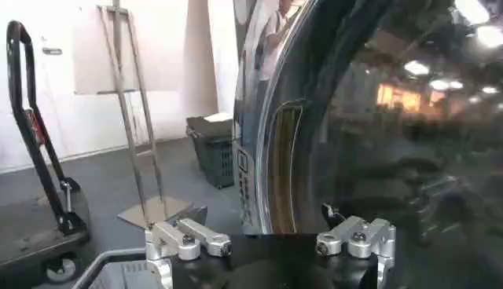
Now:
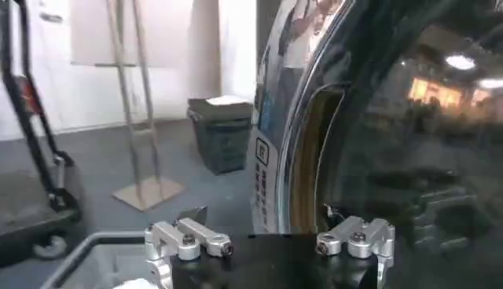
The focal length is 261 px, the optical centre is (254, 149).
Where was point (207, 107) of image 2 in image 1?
[205, 125]
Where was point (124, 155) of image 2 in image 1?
[128, 177]
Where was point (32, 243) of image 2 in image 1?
[44, 268]
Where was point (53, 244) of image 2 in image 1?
[64, 267]
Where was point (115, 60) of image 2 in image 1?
[115, 87]
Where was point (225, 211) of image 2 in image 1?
[229, 224]
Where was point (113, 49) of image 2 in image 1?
[113, 77]
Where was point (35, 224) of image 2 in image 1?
[47, 248]
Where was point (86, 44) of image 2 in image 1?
[88, 74]
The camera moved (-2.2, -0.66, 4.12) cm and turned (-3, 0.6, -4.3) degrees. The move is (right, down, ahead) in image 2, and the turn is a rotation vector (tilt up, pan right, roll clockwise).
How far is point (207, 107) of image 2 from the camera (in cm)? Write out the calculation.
Same point in image 1: (205, 125)
Lens distortion: small
Corrected for the turn = (205, 125) rotated by (3, -0.6, 4.3) degrees = (204, 107)
Disparity in x = 204 − 207 = -3 px, too small to triangulate
Depth by eye ≈ 153.5 cm
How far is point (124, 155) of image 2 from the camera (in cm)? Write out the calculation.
Same point in image 1: (128, 177)
Lens distortion: small
Corrected for the turn = (128, 177) rotated by (3, -0.6, 4.3) degrees = (124, 154)
Disparity in y = 154 − 155 = -1 px, too small to triangulate
Depth by eye ≈ 198.4 cm
